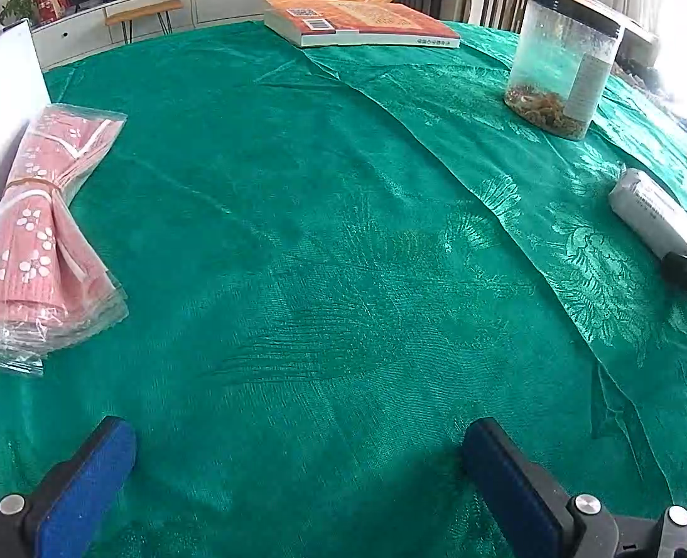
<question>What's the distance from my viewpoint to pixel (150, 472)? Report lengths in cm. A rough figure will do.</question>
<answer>Approximately 9 centimeters.</answer>
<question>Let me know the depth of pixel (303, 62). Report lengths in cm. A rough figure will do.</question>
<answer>Approximately 32 centimeters.</answer>
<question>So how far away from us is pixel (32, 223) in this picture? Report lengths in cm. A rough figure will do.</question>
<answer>Approximately 12 centimeters.</answer>
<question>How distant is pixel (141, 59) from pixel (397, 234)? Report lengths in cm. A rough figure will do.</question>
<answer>Approximately 37 centimeters.</answer>
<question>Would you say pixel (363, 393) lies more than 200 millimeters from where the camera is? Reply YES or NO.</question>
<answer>NO.</answer>
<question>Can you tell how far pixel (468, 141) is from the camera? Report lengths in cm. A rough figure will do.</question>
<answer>Approximately 24 centimeters.</answer>
